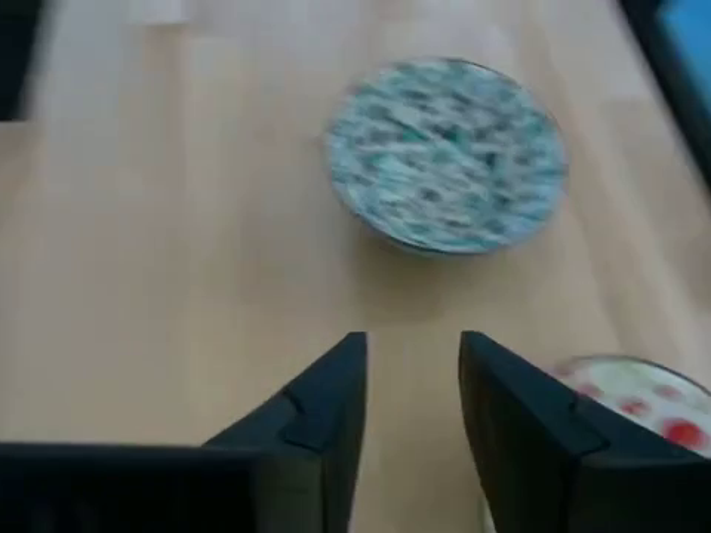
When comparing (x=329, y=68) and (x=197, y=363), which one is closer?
(x=197, y=363)

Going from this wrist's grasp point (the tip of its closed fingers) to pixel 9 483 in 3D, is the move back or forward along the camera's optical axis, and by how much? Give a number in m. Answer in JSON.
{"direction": "back", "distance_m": 0.074}

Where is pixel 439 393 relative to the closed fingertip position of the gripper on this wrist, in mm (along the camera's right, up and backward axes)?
(33, -46, -140)

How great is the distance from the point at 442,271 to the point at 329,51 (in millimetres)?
187

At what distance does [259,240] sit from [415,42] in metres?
0.20

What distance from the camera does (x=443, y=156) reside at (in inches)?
11.65

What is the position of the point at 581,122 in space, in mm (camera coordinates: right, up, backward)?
(156, 100, -329)

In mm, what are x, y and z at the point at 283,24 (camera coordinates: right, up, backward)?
(-54, 180, -358)

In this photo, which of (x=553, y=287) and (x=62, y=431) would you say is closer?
(x=62, y=431)

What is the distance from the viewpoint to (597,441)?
0.06 meters

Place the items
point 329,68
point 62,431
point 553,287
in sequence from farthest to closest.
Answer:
1. point 329,68
2. point 553,287
3. point 62,431

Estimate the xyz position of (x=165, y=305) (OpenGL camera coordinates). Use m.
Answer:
(-0.105, -0.022, -0.264)

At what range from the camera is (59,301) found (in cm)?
26.2

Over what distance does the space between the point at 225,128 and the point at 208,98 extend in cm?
2.9

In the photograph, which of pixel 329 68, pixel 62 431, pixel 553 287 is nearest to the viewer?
pixel 62 431

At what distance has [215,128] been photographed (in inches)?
12.43

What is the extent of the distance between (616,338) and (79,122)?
35.7 cm

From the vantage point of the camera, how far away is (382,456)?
0.771ft

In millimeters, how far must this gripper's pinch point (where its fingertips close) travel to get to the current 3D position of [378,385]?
146

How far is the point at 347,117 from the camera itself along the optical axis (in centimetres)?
25.8

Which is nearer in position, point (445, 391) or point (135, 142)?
point (445, 391)

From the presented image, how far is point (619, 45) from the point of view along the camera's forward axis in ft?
1.18

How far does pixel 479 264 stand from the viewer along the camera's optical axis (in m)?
0.28

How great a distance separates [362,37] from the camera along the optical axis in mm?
355

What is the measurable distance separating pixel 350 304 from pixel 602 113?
227 millimetres

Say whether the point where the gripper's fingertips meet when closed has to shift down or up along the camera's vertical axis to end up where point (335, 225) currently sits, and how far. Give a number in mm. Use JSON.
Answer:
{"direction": "up", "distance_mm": 45}

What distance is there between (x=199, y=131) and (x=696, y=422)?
31.6 centimetres
